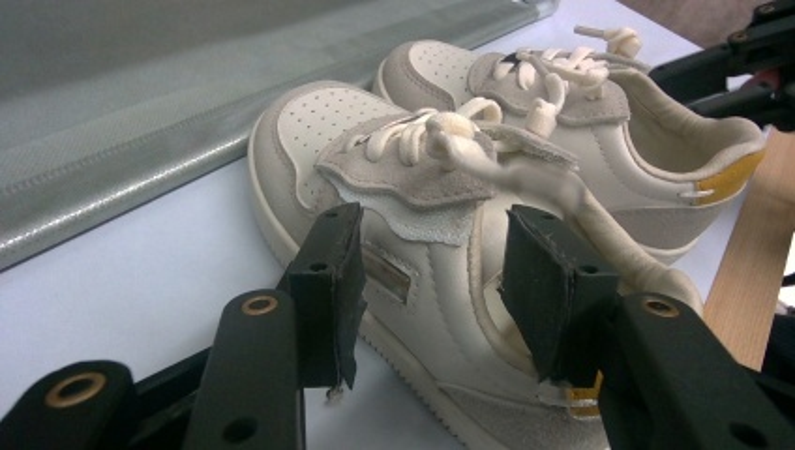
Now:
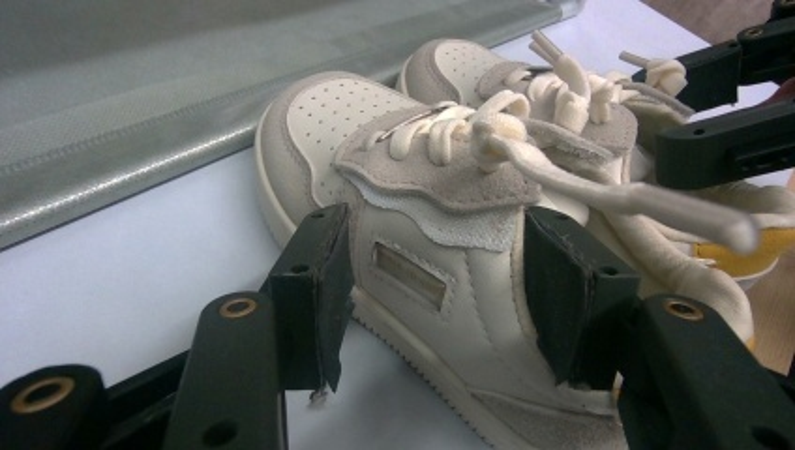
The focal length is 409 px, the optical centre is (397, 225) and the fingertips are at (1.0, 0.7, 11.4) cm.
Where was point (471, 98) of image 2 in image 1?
[463, 97]
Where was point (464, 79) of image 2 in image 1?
[449, 81]
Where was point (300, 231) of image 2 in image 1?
[315, 230]
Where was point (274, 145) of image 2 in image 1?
[265, 148]
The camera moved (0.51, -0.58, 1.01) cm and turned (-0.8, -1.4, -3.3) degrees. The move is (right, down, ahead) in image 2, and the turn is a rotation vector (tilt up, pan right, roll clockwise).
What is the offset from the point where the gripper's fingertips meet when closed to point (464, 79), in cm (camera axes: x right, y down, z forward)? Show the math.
Match in image 1: (449, 81)
Lens distortion: small
Corrected for the turn = (449, 81) rotated by (0.8, 1.4, 3.3) degrees = (468, 78)
Parallax in x = 468 - 464 = 4 px, too small to triangulate
Depth by eye ≈ 17.4 cm
Right of the camera = (x - centre x) · depth / focal length = (464 - 397) · 17.4 / 409 = 2.9 cm
Down from the camera = (y - centre y) · depth / focal length = (79 - 225) · 17.4 / 409 = -6.2 cm
Offset = (right, down, depth) - fingertips = (2.9, -6.2, 17.4) - (1.0, 0.7, 11.4) = (1.9, -6.9, 6.0) cm
Would the fingertips close on that exact spot? no
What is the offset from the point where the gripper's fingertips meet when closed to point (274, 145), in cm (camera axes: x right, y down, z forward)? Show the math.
Match in image 1: (265, 148)
Lens distortion: small
Corrected for the turn = (265, 148) rotated by (0.8, 1.4, 3.3) degrees = (280, 136)
Parallax in y = 136 - 145 = -9 px, too small to triangulate
Depth by eye ≈ 13.8 cm
Right of the camera = (x - centre x) · depth / focal length = (274 - 397) · 13.8 / 409 = -4.2 cm
Down from the camera = (y - centre y) · depth / focal length = (145 - 225) · 13.8 / 409 = -2.7 cm
Offset = (right, down, depth) - fingertips = (-4.2, -2.7, 13.8) - (1.0, 0.7, 11.4) = (-5.2, -3.4, 2.4) cm
Would the fingertips close on that exact spot? no
